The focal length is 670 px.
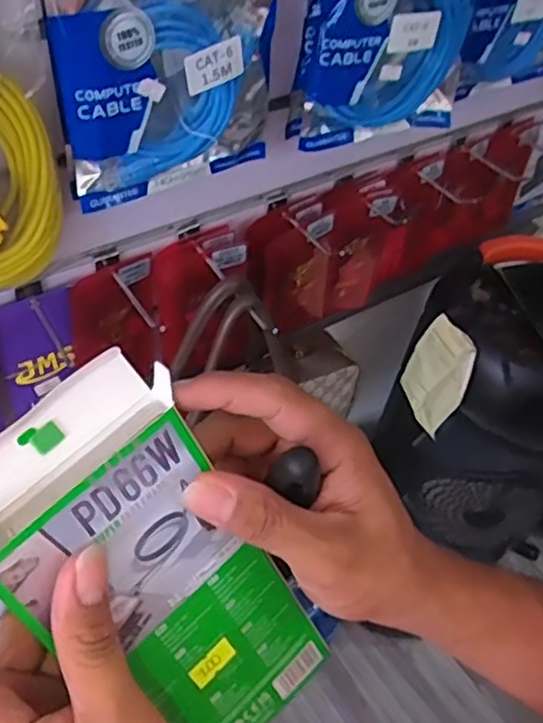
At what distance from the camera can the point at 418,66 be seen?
0.575 metres

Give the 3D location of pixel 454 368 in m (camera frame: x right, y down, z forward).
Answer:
(0.222, 0.008, 0.824)

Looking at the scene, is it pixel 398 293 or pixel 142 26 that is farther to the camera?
pixel 398 293

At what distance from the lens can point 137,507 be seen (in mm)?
265

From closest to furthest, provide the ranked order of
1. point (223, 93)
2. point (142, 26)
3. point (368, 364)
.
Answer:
point (142, 26) < point (223, 93) < point (368, 364)

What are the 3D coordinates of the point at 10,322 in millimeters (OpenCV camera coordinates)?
(-229, -35, 576)

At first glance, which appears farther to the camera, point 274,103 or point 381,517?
point 274,103

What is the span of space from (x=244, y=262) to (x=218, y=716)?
425 millimetres

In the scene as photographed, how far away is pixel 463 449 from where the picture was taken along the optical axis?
90.7 centimetres

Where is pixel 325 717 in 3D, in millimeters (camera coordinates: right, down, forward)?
(102, 680, 1324)

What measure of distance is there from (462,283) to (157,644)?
0.692 m

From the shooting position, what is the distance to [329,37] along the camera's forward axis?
512mm

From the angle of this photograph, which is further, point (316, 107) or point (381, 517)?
point (316, 107)

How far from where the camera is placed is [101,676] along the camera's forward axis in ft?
0.787

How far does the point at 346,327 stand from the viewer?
1171 mm

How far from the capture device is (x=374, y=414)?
3.939ft

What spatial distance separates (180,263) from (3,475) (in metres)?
0.403

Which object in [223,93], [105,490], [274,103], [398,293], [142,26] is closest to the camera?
[105,490]

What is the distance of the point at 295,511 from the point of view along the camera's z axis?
281 mm

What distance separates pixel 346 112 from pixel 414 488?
65.8 centimetres

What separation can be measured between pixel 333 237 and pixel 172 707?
0.537m

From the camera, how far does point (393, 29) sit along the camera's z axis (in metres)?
0.528

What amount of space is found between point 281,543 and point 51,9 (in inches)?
13.69
